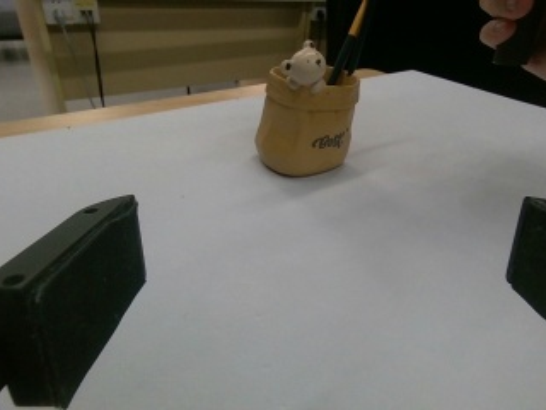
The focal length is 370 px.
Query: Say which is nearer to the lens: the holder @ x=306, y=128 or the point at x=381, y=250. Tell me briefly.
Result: The point at x=381, y=250 sits closer.
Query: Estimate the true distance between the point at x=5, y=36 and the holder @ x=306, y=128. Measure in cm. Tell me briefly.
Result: 343.4 centimetres or so.
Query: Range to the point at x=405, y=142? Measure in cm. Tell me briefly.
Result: 40.0 centimetres.
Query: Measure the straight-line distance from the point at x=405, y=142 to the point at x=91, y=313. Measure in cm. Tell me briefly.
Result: Best guess: 38.5 centimetres.
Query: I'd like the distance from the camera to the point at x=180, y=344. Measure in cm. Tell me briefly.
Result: Maybe 17.6 centimetres.
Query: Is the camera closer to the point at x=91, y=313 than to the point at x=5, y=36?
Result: Yes
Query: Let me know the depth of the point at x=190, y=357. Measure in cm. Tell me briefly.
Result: Its depth is about 17.0 centimetres.
